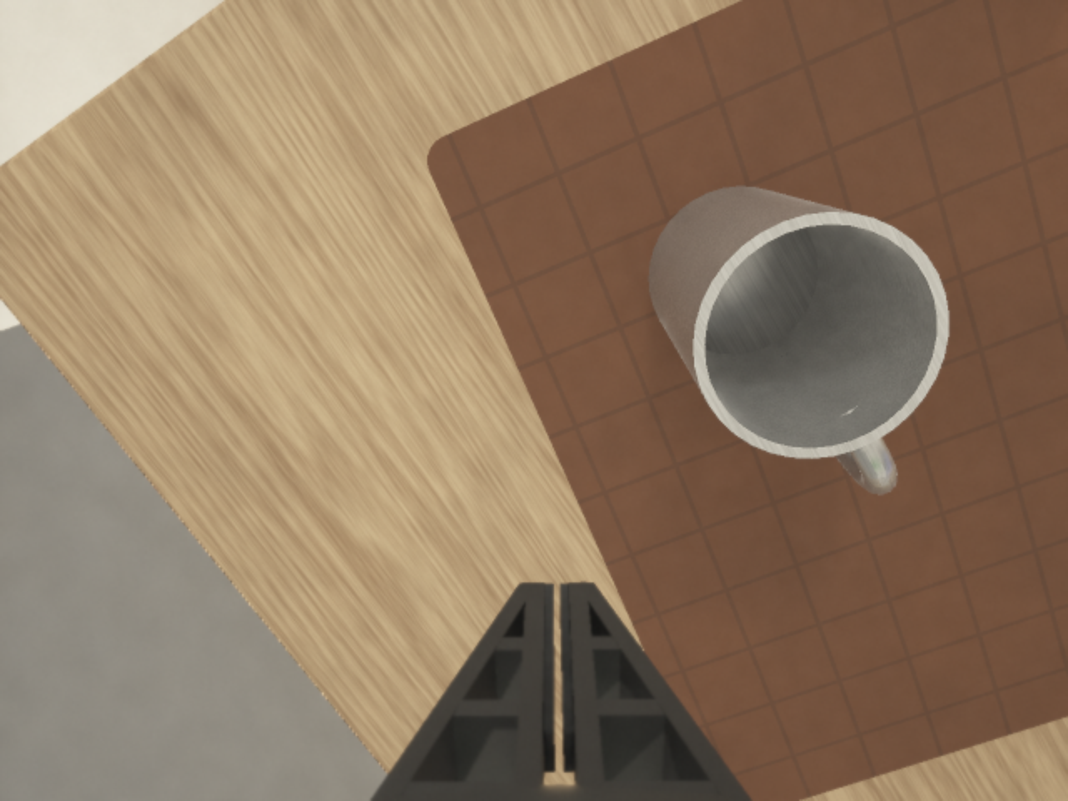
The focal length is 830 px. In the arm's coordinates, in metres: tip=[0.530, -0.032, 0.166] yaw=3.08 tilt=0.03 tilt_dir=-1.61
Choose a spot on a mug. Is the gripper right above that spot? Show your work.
Mug: at (801, 324)
Where the gripper would land: (553, 312)
Gap right in the image ≈ 0.093 m
Gap up in the image ≈ -0.004 m
Image right, in the arm's axes = (cos(yaw), sin(yaw)) = (cos(3.08), sin(3.08)) = (-0.998, 0.062)
Image up, in the arm's axes = (-sin(yaw), cos(yaw)) = (-0.062, -0.998)
Move = gap right × image right + gap up × image up = 0.093 × (-0.998, 0.062) + (-0.004) × (-0.062, -0.998) = (-0.093, 0.010) m
Goal = tip + move = (0.530, -0.032) + (-0.093, 0.010) = (0.437, -0.022) m
Length of the move = √((-0.093)² + 0.010²) = 0.094 m
Lined up (within 0.02 m)? 0.094 ≥ 0.02, so no
